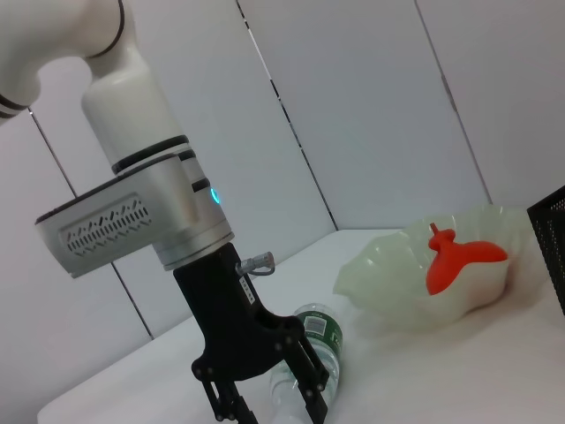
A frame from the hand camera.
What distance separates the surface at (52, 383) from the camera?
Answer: That's 84 cm.
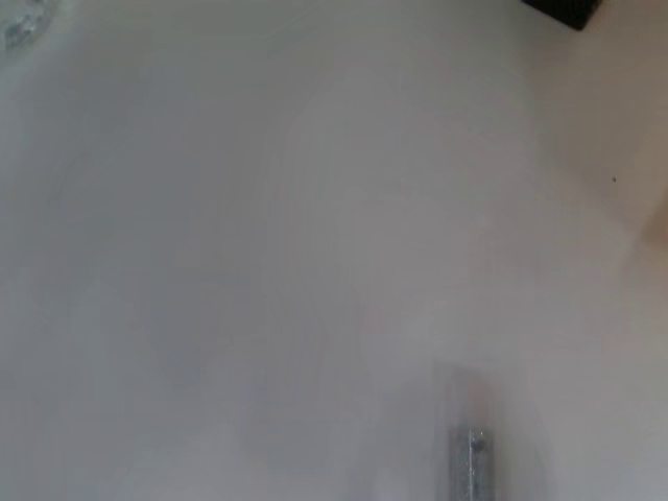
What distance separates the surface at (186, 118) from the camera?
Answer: That's 26 cm.
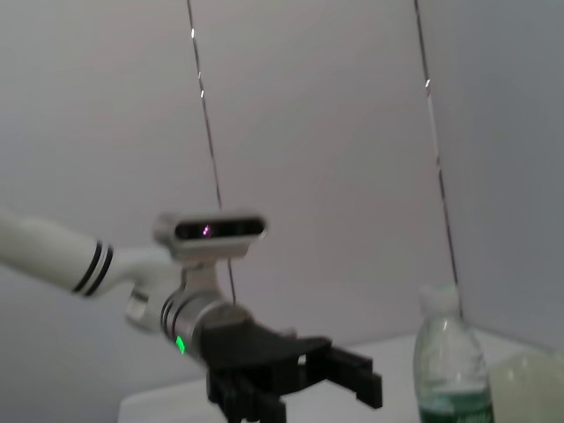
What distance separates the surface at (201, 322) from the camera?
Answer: That's 44 cm.
